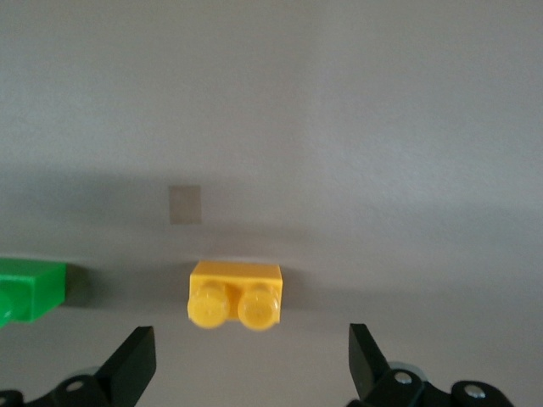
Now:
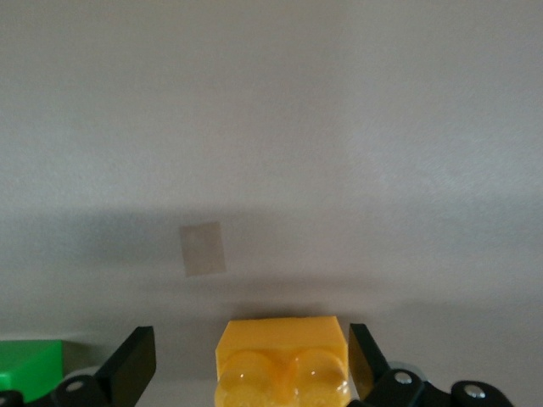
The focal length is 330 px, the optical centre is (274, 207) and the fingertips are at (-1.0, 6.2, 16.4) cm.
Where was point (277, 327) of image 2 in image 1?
[235, 267]
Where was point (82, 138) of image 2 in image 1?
[96, 105]
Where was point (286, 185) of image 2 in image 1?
[254, 164]
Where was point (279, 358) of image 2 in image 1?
[234, 286]
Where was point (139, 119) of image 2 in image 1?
[144, 97]
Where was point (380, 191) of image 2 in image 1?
[323, 177]
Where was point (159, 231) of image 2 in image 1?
[152, 188]
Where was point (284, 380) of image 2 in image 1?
[236, 302]
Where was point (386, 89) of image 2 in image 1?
[337, 102]
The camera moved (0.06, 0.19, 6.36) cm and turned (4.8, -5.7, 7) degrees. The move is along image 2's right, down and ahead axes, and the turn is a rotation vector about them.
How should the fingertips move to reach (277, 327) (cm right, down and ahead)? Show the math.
Same point in image 1: (235, 267)
Lens distortion: small
With the camera's turn undone = (235, 267) rotated by (-4.8, 5.7, -7) degrees = (277, 298)
Disparity in y = 298 - 327 = -29 px
Pixels from centre = 298 - 207 = 91 px
Depth = (focal length * move down - pixels from centre * move ahead) / disparity = (330 * 0.19 - 91 * 6.36) / (-29) = (62.7 - 578.76) / (-29) = -516.06 / (-29) = 17.8 cm
Right of the camera = (x - centre x) * depth / focal length = (277 - 274) * 17.8 / 330 = 0.2 cm
Down from the camera = (y - centre y) * depth / focal length = (327 - 207) * 17.8 / 330 = 6.5 cm
Offset = (right, down, depth) - fingertips = (0.2, 6.5, 17.8) - (-1.0, 6.2, 16.4) = (1.2, 0.3, 1.4) cm
Would closing now pinch that exact spot? maybe
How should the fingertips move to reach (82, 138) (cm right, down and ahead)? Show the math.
Same point in image 1: (96, 105)
Lens distortion: small
With the camera's turn undone = (96, 105) rotated by (-4.8, 5.7, -7) degrees = (131, 157)
Disparity in x = 131 - 82 = 49 px
Pixels from centre = 131 - 274 = -143 px
Depth = (focal length * move right - pixels from centre * move ahead) / disparity = (330 * 0.06 - (-143) * 6.36) / 49 = (19.8 - (-909.48)) / 49 = 929.28 / 49 = 19.0 cm
Right of the camera = (x - centre x) * depth / focal length = (82 - 274) * 19.0 / 330 = -11.1 cm
Down from the camera = (y - centre y) * depth / focal length = (138 - 207) * 19.0 / 330 = -4.0 cm
Offset = (right, down, depth) - fingertips = (-11.1, -4.0, 19.0) - (-1.0, 6.2, 16.4) = (-10.1, -10.2, 2.6) cm
Would closing now pinch that exact spot? no
